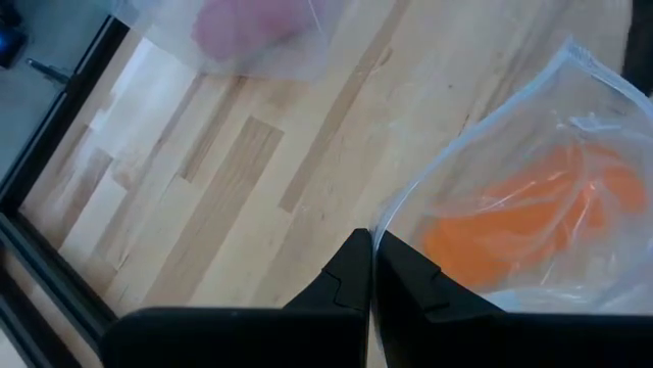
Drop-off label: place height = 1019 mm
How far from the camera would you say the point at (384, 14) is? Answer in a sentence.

The z-distance from the camera to the point at (384, 14) is 29.9 cm.

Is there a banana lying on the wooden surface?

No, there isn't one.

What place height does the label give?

The label gives a place height of 1019 mm.

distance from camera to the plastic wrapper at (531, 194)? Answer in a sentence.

The range from the camera to the plastic wrapper at (531, 194) is 22.1 cm.

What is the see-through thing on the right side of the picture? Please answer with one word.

Bag

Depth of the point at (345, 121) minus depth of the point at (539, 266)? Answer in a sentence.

The offset in depth of the point at (345, 121) relative to the point at (539, 266) is 7.4 cm.

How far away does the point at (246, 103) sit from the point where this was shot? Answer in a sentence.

The distance between the lens and the point at (246, 103) is 32.2 cm.

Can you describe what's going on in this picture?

A dark gripper at the bottom of the view is holding the edge of a clear plastic bag with something orange inside, above a wooden surface made of strips in different shades. Another see-through bag with something pinkish in it lies near the top. A black frame runs along the left side.

